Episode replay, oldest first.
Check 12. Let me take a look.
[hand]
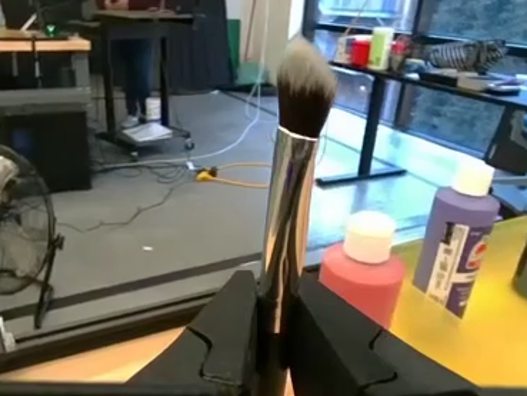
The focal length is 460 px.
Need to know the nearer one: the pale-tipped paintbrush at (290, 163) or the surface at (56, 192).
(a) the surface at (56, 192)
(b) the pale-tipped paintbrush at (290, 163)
b
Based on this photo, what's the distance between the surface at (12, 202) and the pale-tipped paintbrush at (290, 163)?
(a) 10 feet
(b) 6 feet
b
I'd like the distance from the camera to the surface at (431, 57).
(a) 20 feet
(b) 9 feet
b
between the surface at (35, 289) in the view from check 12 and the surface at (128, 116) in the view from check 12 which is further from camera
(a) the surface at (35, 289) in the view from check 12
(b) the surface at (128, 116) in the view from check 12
b
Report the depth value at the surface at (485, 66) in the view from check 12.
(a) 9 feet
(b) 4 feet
a
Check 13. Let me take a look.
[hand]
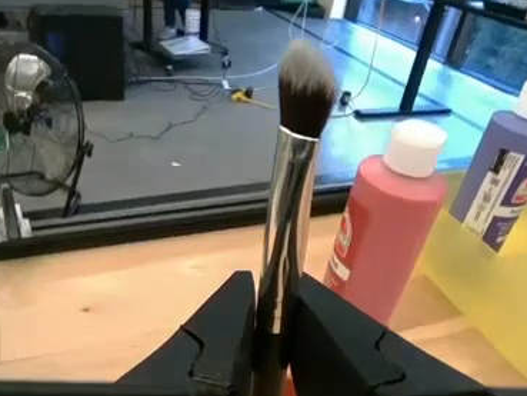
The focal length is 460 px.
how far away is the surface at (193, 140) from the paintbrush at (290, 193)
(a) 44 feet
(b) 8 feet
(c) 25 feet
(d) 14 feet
b
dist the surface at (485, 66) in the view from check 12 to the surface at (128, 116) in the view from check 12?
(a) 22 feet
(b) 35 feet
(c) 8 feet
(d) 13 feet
c
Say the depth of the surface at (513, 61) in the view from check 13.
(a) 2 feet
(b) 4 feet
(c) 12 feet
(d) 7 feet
c
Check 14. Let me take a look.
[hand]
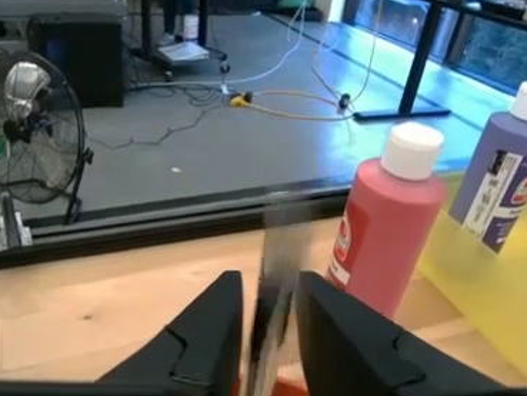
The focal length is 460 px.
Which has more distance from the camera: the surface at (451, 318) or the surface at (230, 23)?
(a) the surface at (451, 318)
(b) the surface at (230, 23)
b
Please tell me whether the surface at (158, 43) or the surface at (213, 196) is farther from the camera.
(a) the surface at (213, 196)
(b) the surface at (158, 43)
b
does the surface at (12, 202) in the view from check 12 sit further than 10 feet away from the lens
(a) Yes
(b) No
b
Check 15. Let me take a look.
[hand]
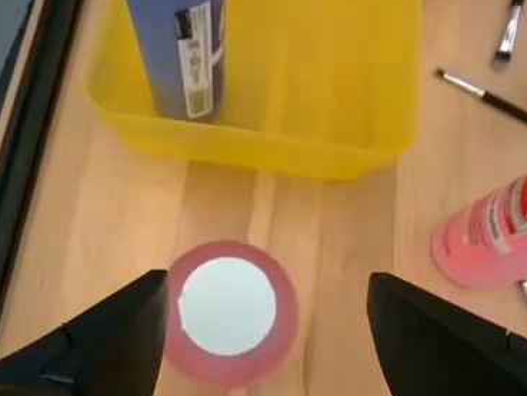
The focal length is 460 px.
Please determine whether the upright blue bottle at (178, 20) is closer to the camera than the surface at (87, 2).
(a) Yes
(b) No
a
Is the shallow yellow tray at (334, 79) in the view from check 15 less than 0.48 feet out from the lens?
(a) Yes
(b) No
b
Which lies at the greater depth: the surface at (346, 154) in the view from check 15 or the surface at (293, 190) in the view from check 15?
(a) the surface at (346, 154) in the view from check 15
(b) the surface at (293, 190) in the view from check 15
b
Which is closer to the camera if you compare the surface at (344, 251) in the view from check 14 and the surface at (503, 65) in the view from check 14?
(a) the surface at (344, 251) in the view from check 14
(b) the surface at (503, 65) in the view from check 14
a
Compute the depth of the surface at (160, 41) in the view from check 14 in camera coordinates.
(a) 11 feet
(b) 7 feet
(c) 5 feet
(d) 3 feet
a
